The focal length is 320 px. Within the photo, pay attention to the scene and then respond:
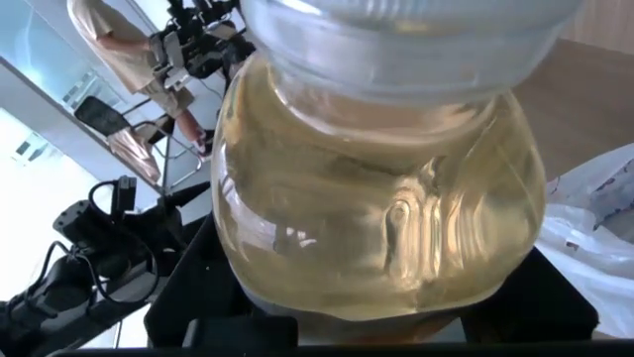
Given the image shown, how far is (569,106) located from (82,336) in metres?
1.00

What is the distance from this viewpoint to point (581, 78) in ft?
2.28

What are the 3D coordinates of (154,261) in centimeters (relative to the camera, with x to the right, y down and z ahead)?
(-26.5, 13.8, 52.1)

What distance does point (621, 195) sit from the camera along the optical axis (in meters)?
0.44

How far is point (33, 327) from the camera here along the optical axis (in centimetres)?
48.9

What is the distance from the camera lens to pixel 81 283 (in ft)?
1.60

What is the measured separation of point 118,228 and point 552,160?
2.498 ft

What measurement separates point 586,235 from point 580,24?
1.846ft

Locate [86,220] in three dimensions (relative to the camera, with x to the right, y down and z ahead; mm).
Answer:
(-341, 66, 472)

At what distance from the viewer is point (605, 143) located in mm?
570

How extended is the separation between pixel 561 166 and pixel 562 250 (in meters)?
0.26

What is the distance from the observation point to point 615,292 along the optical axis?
1.176 ft

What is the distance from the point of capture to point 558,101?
684 mm

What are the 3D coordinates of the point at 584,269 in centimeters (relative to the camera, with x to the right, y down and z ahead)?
(31.8, 11.0, 37.9)

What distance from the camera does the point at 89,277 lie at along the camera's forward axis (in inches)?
19.45

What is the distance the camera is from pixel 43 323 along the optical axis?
1.626ft
